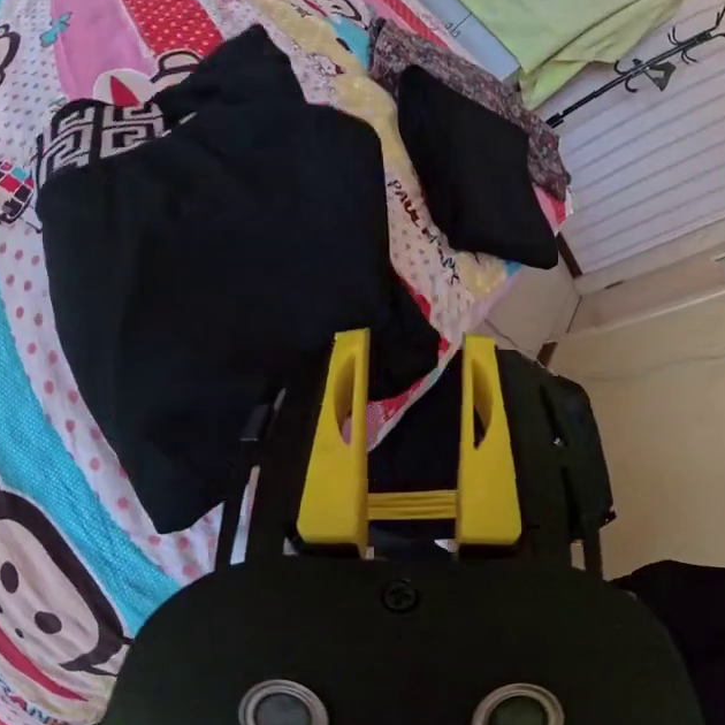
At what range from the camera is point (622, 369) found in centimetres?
117.4

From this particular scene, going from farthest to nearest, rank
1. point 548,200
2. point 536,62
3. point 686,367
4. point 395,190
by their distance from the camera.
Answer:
point 536,62, point 686,367, point 548,200, point 395,190

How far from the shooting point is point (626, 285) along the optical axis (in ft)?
6.431

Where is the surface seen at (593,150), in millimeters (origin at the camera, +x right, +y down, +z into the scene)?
(1617, -1548, 1627)

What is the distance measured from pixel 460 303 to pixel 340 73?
0.454 m

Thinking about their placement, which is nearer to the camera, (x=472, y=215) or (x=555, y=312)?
(x=472, y=215)

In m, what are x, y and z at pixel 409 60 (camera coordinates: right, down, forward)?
(0.069, -0.632, 0.494)

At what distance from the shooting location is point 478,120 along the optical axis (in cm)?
50.2

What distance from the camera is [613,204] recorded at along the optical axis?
180.0 cm

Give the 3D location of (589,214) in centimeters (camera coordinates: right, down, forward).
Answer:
(178.6, -118.7, 199.5)

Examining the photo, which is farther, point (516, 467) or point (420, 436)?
point (420, 436)

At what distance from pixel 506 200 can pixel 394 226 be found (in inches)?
9.27

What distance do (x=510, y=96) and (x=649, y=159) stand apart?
6.081ft

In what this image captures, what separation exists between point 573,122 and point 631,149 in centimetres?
46.5

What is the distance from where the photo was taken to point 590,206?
194.2cm

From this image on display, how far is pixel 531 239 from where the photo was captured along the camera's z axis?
48.1 centimetres

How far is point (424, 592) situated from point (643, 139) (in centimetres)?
273.8

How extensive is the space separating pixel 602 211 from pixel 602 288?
67.1 centimetres

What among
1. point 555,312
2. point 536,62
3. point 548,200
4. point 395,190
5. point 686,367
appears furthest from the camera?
point 555,312

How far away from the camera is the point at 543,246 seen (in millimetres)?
495

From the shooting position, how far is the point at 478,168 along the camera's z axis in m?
0.454

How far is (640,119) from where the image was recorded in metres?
1.227
